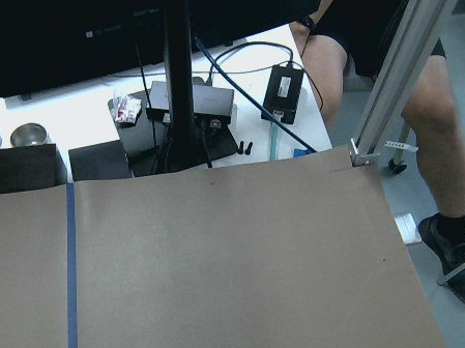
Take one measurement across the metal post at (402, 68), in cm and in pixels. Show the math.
Actual size ≈ 4.1 cm
Edges: (385, 60), (418, 76)
Size in the image = √((418 - 385)² + (76 - 60)²) = 37 px
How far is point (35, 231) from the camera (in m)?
0.582
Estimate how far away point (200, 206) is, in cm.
60.6
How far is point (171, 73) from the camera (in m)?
0.624
